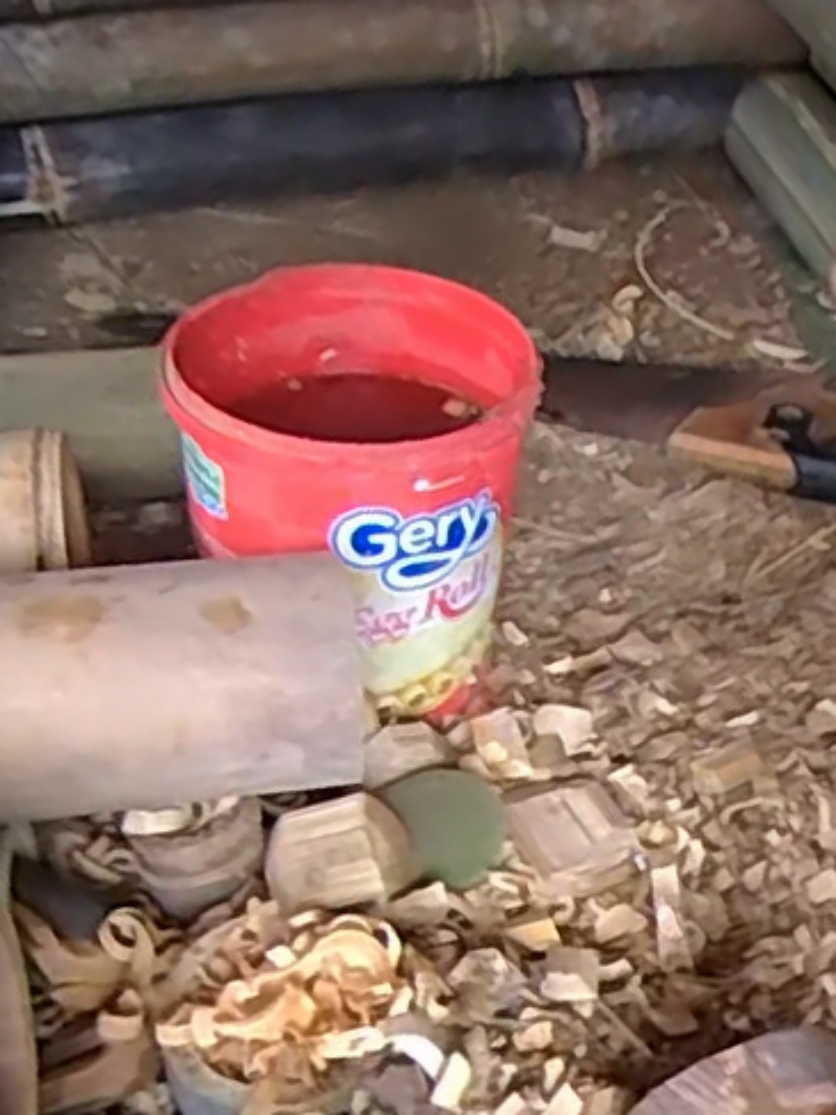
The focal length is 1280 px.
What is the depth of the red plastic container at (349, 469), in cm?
54.0
